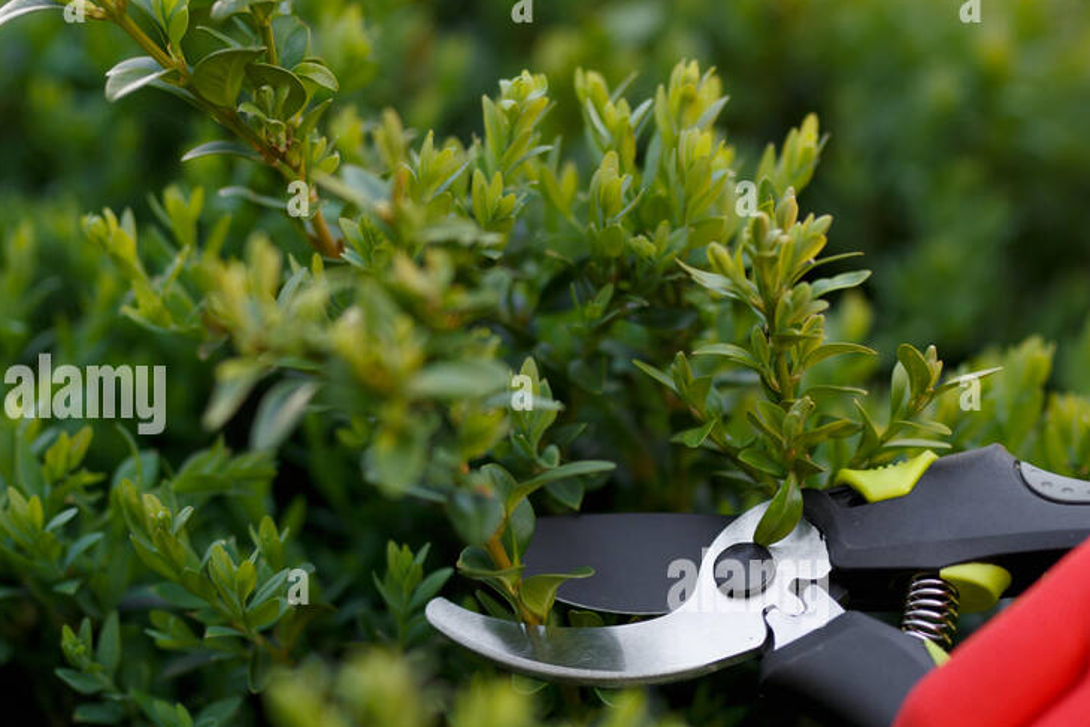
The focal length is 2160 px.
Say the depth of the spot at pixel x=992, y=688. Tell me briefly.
Estimated at 15.1 inches.
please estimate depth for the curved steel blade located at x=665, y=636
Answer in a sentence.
It's 16.3 inches away.
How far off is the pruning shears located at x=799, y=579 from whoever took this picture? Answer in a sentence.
I'd say 16.6 inches.
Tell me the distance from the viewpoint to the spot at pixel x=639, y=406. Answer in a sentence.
Its depth is about 19.0 inches.
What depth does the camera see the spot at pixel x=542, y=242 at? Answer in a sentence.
Its depth is about 17.8 inches.
